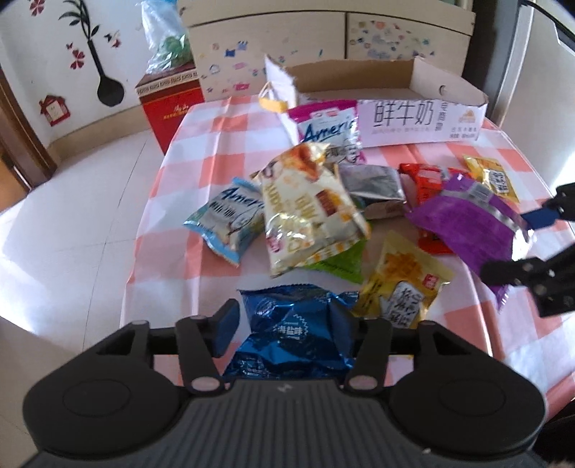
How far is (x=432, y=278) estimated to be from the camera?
0.614 feet

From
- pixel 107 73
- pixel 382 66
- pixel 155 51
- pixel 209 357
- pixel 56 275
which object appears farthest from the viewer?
pixel 107 73

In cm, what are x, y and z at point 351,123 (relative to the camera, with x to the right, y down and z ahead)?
(6.6, -11.6, 23.9)

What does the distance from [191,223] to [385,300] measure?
0.172 metres

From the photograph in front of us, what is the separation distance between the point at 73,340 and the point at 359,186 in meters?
0.701

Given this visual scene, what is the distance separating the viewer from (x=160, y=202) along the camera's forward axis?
10.87 inches

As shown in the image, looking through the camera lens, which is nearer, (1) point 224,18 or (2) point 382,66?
(1) point 224,18

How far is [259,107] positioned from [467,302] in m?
0.387

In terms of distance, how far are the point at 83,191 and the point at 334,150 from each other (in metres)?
0.940

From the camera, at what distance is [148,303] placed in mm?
209

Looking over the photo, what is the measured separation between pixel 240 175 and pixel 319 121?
10.6cm

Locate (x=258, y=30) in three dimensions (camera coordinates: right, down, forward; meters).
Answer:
(-0.042, -0.345, 0.337)

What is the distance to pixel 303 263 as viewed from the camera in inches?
6.97

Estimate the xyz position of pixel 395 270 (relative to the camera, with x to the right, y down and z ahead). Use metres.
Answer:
(0.086, 0.022, 0.194)

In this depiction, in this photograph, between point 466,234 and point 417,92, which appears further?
point 417,92

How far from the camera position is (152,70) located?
55.1cm

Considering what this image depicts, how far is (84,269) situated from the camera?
1.889ft

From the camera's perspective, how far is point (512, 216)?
156 millimetres

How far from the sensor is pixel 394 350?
0.088 metres

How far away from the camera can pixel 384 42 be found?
35.2 cm

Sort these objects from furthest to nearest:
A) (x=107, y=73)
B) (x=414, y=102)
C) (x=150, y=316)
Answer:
(x=107, y=73) > (x=414, y=102) > (x=150, y=316)

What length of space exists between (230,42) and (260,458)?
19.41 inches

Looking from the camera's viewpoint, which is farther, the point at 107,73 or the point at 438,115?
the point at 107,73
